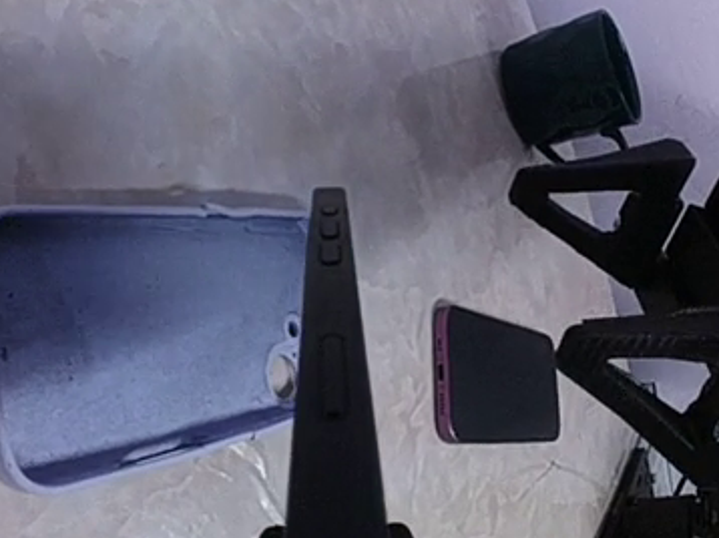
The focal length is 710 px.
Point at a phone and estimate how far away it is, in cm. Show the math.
Pixel: (493, 366)
Endpoints: (495, 320), (497, 443)
Span in pixels = √((497 − 495)² + (443 − 320)²) = 123 px
Physical span ≈ 6.9 cm
Distance from the camera = focal length × physical span / span in pixels = 710 × 6.9 / 123 = 39.8 cm
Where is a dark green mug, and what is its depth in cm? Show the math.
Pixel: (569, 81)
Endpoints: (549, 29), (585, 135)
Span in pixels = √((585 − 549)² + (135 − 29)²) = 112 px
Physical span ≈ 8.2 cm
Distance from the camera = focal length × physical span / span in pixels = 710 × 8.2 / 112 = 52.0 cm
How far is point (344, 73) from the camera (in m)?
0.336
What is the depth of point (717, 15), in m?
0.587
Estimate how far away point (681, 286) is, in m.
0.264
